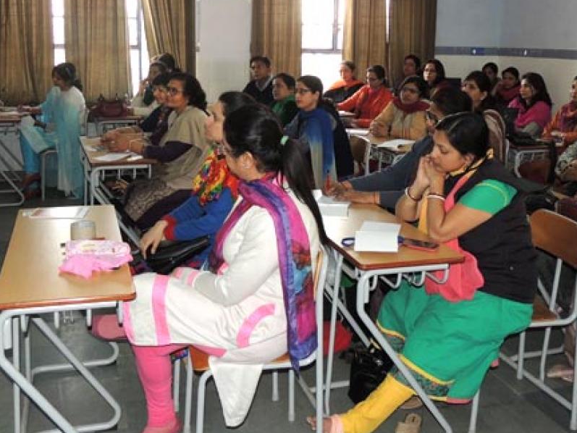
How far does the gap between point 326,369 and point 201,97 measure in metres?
2.05

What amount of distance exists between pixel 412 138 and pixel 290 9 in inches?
116

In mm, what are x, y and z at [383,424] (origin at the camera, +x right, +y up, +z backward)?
(374, -821, -2810)

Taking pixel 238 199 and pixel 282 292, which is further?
pixel 238 199

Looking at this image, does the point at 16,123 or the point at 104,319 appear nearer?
the point at 104,319

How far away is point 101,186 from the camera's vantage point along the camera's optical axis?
15.5 feet

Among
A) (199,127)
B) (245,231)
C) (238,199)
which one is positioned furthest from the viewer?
(199,127)

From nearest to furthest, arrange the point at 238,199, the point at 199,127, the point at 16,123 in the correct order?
the point at 238,199
the point at 199,127
the point at 16,123

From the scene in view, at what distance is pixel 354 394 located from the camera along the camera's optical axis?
9.59 ft

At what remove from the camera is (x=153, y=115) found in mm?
5676

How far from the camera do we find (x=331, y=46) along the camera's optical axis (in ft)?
28.1

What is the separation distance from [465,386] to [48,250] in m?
1.52

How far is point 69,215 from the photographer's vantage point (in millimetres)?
2714

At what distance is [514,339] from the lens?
368cm

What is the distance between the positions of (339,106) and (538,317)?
544cm

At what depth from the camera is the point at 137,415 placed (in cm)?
281

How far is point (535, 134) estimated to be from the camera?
687 cm

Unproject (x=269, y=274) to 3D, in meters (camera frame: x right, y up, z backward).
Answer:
(-0.06, -0.17, -2.13)

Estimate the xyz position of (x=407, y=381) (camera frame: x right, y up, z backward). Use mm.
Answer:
(410, -568, -2444)

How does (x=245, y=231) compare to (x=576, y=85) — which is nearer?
(x=245, y=231)

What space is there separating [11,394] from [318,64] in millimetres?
6399

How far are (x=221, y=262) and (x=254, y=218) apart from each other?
10.8 inches

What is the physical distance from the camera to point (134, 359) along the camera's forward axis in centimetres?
330
